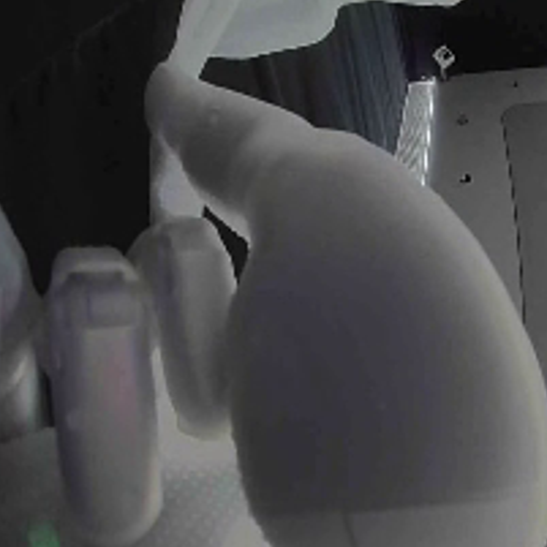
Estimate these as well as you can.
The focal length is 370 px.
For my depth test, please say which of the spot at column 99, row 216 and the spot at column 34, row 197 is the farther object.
the spot at column 99, row 216
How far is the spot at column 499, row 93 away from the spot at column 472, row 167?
approx. 739 mm
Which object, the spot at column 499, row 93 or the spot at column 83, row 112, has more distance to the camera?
the spot at column 499, row 93
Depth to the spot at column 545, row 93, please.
approx. 2110 mm
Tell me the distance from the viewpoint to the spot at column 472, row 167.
approx. 2092 mm
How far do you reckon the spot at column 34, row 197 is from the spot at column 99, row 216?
approx. 110 mm
